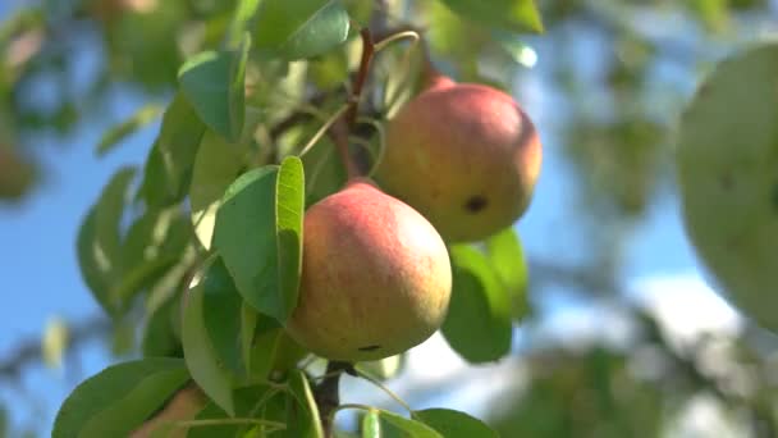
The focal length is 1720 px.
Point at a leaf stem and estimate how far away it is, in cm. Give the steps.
Location: (385, 389)
Endpoints: (355, 368), (412, 411)
Apparent span = √((412 - 355)² + (411 - 368)²) = 71 px
Actual span ≈ 3.0 cm
Depth = focal length × actual span / apparent span = 1720 × 3.0 / 71 = 72.7 cm
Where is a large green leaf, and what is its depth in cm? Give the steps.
Location: (264, 236)
Endpoints: (264, 167), (264, 313)
Apparent span = 313 - 167 = 146 px
Actual span ≈ 5.4 cm
Depth = focal length × actual span / apparent span = 1720 × 5.4 / 146 = 63.6 cm
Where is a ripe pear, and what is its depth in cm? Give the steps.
Location: (369, 277)
Endpoints: (357, 361), (379, 190)
Apparent span = √((379 - 357)² + (361 - 190)²) = 172 px
Actual span ≈ 6.3 cm
Depth = focal length × actual span / apparent span = 1720 × 6.3 / 172 = 63.0 cm
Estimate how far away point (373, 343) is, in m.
0.628
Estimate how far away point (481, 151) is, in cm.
71.3
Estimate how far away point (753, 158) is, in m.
0.646
